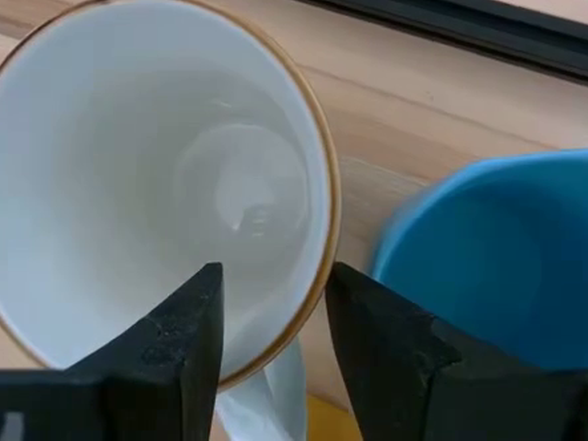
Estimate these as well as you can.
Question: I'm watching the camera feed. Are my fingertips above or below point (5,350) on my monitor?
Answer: above

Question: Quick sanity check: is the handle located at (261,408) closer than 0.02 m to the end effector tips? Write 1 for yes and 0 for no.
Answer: 0

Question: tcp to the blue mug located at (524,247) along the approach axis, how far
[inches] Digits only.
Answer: 2.4

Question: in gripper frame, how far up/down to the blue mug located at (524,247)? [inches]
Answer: down by 0.9

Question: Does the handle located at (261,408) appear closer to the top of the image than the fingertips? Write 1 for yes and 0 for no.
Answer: 0

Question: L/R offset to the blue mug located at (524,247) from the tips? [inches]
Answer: right by 4.2

